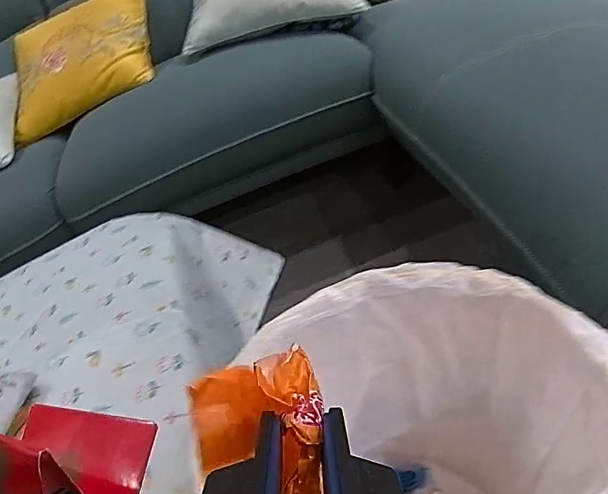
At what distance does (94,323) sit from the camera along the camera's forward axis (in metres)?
0.420

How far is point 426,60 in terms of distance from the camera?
79.1 cm

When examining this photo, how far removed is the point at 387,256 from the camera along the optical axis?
1031 mm

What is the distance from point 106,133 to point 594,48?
93.4cm

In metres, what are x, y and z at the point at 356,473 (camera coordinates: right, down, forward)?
(0.011, 0.045, 0.090)

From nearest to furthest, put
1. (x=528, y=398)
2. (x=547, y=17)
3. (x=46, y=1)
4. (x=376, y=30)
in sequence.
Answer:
1. (x=528, y=398)
2. (x=547, y=17)
3. (x=376, y=30)
4. (x=46, y=1)

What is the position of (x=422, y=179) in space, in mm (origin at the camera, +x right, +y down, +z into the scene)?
(295, -173, 1200)

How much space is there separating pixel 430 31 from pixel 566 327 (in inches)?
30.09

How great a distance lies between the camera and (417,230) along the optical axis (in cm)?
106.6

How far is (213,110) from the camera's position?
924mm

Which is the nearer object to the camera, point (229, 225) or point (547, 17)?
point (547, 17)

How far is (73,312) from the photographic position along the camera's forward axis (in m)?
0.442

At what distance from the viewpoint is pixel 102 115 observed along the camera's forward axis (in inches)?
39.85

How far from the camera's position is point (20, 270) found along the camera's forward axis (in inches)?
21.55

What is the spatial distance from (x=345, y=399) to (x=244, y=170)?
69.4 centimetres

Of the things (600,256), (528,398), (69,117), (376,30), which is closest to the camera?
(528,398)

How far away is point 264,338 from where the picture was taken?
30.8 cm

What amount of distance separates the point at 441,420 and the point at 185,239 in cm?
32.0

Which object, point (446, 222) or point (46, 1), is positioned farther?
point (46, 1)

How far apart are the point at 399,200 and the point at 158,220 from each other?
29.58 inches

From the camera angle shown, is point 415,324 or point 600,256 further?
point 600,256

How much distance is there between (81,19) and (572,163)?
1205mm

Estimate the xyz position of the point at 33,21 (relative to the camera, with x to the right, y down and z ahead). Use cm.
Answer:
(-83.1, -73.0, 124.5)
